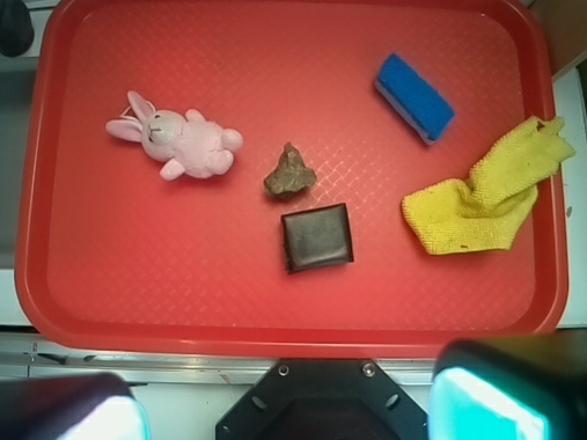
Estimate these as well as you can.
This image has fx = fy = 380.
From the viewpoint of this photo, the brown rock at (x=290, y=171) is 27.7 cm away.
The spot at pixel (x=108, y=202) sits 29.2 cm from the camera.
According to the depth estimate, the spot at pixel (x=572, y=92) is 30.9 cm from the camera.
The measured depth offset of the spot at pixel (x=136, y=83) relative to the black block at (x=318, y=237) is 4.1 cm.
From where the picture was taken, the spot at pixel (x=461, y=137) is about 29.6 cm away.
